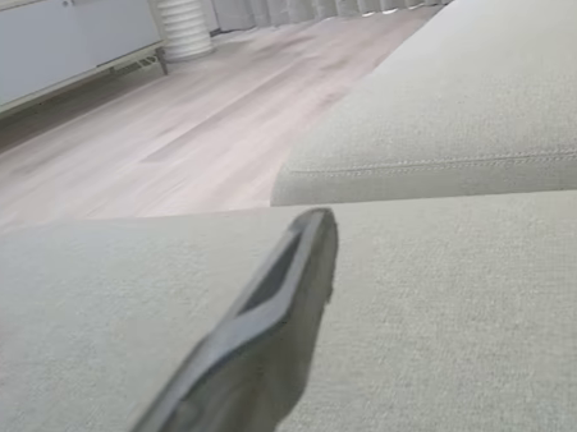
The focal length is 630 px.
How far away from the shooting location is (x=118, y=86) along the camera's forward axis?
3371mm

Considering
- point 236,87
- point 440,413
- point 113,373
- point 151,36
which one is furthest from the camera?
point 151,36

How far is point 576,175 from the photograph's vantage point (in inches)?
21.98

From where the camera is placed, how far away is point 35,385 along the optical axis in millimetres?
381

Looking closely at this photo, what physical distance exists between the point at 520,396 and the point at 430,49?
2.558ft

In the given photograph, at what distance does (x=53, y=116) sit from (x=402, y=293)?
2.89 metres

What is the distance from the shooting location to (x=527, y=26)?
0.93m

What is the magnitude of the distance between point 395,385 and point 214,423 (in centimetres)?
22.0

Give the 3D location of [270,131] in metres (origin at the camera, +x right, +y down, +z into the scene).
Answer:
(-0.052, -0.269, 2.060)

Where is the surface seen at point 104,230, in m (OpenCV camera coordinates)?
(-0.152, 0.011, 0.599)

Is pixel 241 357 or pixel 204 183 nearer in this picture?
pixel 241 357

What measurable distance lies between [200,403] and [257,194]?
1.52 metres

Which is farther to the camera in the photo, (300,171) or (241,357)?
(300,171)

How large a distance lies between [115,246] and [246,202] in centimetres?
101.5

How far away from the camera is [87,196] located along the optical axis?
190.3cm

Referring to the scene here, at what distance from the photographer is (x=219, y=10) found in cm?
427.7

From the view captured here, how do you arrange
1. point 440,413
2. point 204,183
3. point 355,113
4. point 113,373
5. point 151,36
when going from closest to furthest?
point 440,413 < point 113,373 < point 355,113 < point 204,183 < point 151,36

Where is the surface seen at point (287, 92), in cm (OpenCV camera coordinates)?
(-0.2, -47.0, 246.1)

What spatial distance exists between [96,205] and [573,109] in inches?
57.10

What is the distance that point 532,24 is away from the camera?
0.92 metres

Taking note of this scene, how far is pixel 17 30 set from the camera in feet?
8.62

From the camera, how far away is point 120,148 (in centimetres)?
228.0
